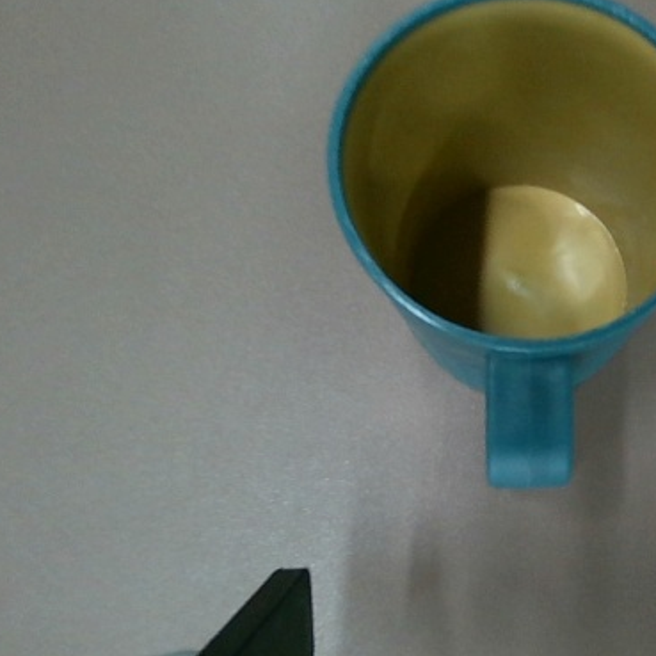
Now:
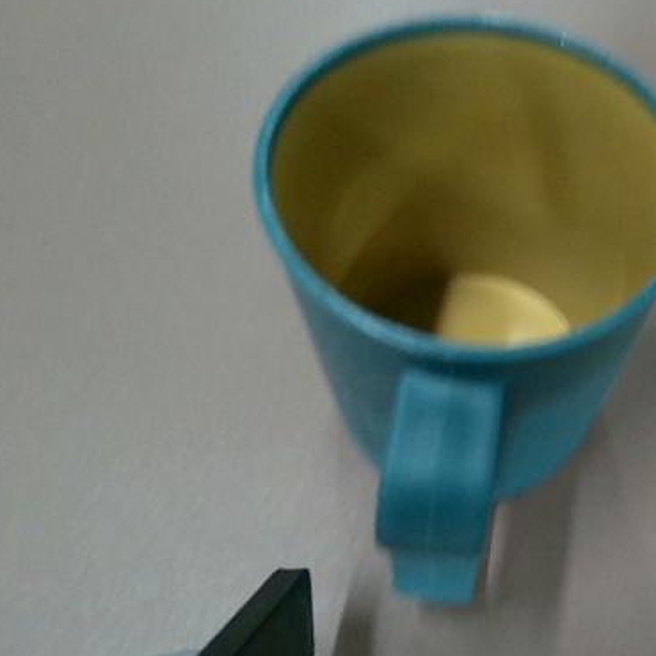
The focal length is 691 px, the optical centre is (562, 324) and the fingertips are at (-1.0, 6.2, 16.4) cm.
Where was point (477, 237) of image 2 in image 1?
[510, 156]
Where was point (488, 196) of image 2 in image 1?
[517, 125]
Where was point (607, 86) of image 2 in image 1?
[627, 38]
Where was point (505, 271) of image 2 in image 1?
[538, 182]
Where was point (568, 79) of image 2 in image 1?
[588, 31]
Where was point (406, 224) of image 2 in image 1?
[444, 158]
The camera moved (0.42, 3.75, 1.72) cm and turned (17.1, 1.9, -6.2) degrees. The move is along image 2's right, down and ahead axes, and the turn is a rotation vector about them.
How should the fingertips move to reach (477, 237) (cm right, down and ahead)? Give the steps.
Match in image 1: (510, 156)
Lens distortion: small
Corrected for the turn = (510, 156) rotated by (-17.1, -1.9, 6.2) degrees = (496, 359)
Parallax in y = 359 - 237 = 122 px
Pixels from centre = 359 - 324 = 35 px
Depth = (focal length × move down - pixels from centre × move ahead) / parallax = (691 × 3.75 - 35 × 1.72) / 122 = (2591.25 - 60.2) / 122 = 2531.05 / 122 = 20.7 cm
Right of the camera = (x - centre x) × depth / focal length = (477 - 562) × 20.7 / 691 = -2.5 cm
Down from the camera = (y - centre y) × depth / focal length = (237 - 324) × 20.7 / 691 = -2.6 cm
From the fingertips = (right, down, depth) - fingertips = (-2.5, -2.6, 20.7) - (-1.0, 6.2, 16.4) = (-1.5, -8.8, 4.3) cm
Is that point where the fingertips would close? no
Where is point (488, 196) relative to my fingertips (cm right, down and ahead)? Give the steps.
Match in image 1: (517, 125)
Lens distortion: small
Corrected for the turn = (517, 125) rotated by (-17.1, -1.9, 6.2) degrees = (506, 331)
Parallax in y = 331 - 196 = 135 px
Pixels from centre = 331 - 324 = 7 px
Depth = (focal length × move down - pixels from centre × move ahead) / parallax = (691 × 3.75 - 7 × 1.72) / 135 = (2591.25 - 12.04) / 135 = 2579.21 / 135 = 19.1 cm
Right of the camera = (x - centre x) × depth / focal length = (488 - 562) × 19.1 / 691 = -2.0 cm
Down from the camera = (y - centre y) × depth / focal length = (196 - 324) × 19.1 / 691 = -3.5 cm
From the fingertips = (right, down, depth) - fingertips = (-2.0, -3.5, 19.1) - (-1.0, 6.2, 16.4) = (-1.0, -9.7, 2.7) cm
Is that point where the fingertips would close? no
